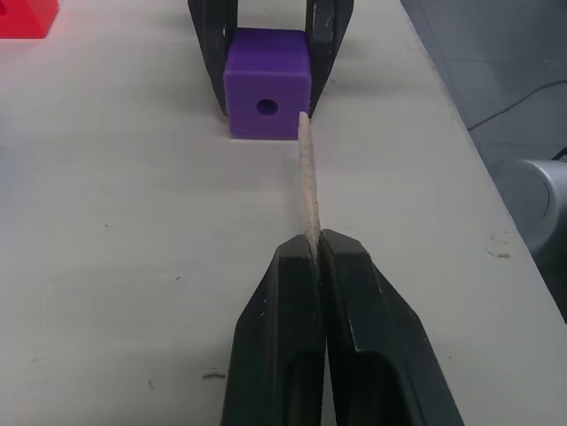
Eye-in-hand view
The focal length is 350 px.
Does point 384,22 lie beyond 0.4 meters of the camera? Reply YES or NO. NO
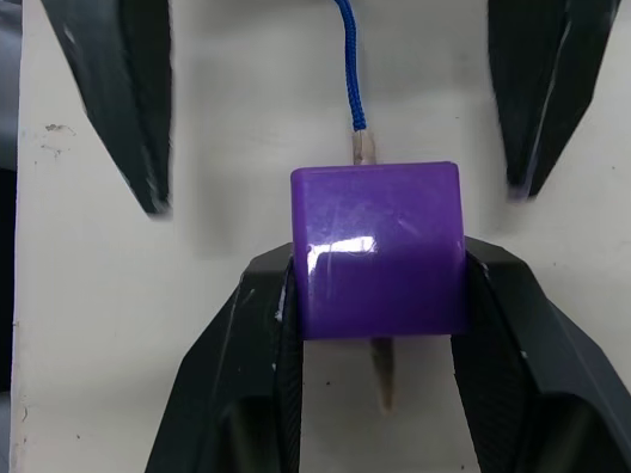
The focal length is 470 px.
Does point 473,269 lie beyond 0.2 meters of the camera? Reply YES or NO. NO
